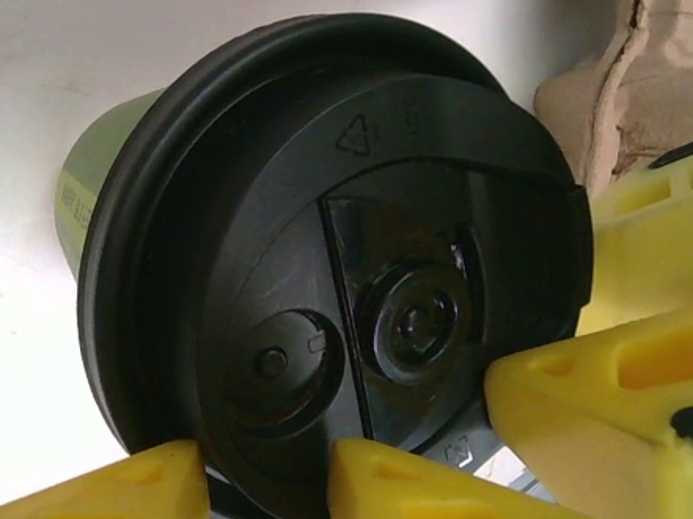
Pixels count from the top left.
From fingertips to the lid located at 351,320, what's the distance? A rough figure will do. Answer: 3 centimeters
